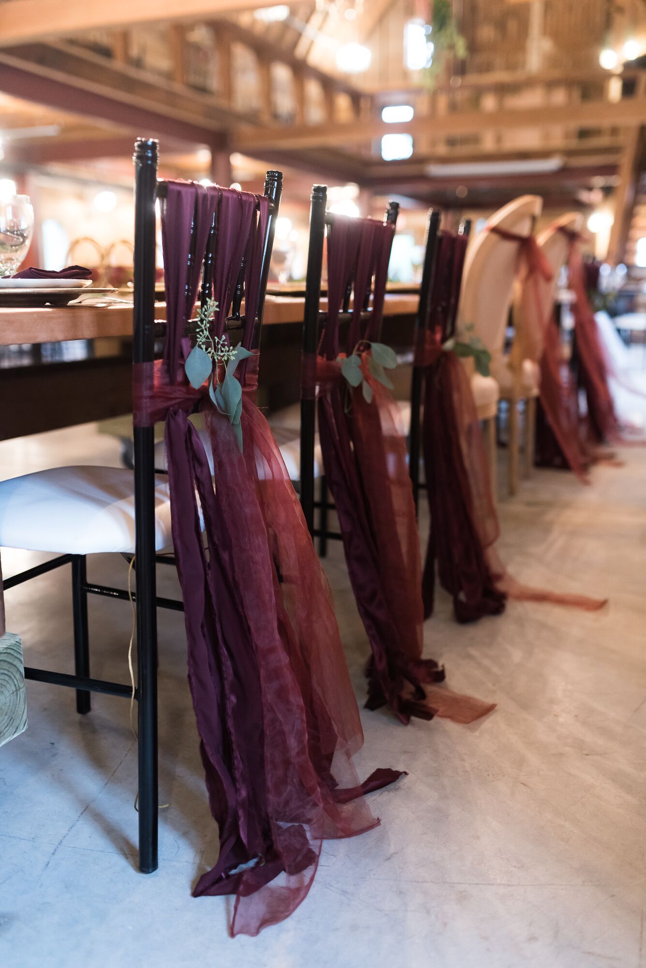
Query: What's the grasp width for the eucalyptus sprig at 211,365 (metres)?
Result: 0.10 m
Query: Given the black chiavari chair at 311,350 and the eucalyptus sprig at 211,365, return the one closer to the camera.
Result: the eucalyptus sprig
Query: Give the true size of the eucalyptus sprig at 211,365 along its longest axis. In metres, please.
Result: 0.21 m
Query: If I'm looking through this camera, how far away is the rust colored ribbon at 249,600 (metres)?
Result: 1.71 m
